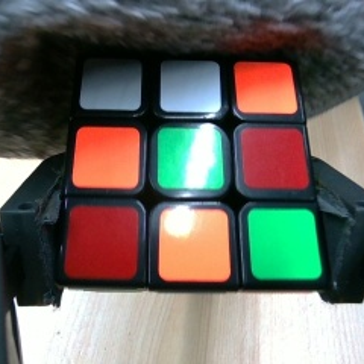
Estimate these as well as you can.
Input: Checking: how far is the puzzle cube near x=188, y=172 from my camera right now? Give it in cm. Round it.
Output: about 8 centimetres
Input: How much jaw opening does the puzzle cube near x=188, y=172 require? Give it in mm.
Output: about 61 millimetres
